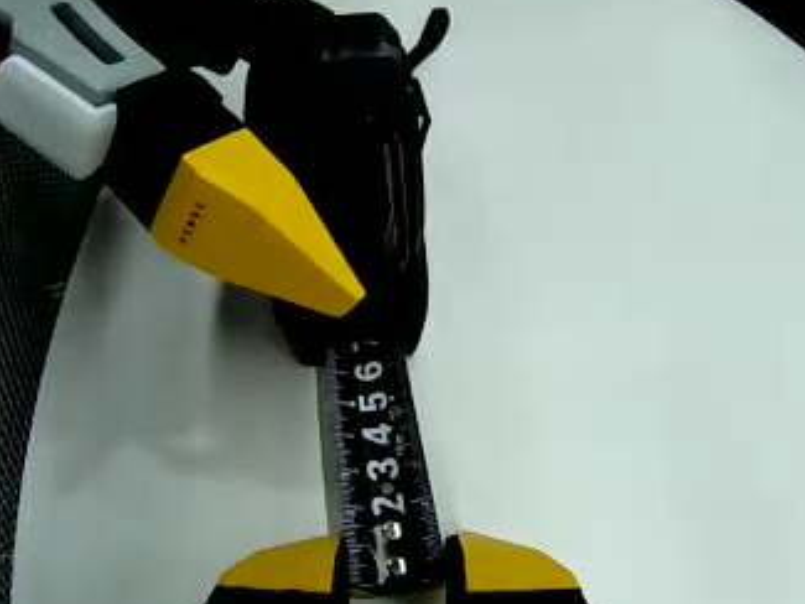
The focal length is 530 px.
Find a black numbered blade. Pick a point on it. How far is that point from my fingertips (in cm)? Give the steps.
Where the fingertips would meet: at (413, 513), depth ≈ 12.5 cm
Black numbered blade: at (390, 533), depth ≈ 10.6 cm
Ahead = object depth − fingertip depth = 10.6 − 12.5 = -1.9 cm
Right of the fingertips ≈ -0.6 cm
Down from the fingertips ≈ -0.5 cm
Total distance = √(ahead² + right² + down²) = √((-1.9)² + (-0.6)² + (-0.5)²) = 2.1 cm
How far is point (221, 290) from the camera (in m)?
0.174
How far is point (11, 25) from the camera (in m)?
0.088
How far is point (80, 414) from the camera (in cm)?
14.4
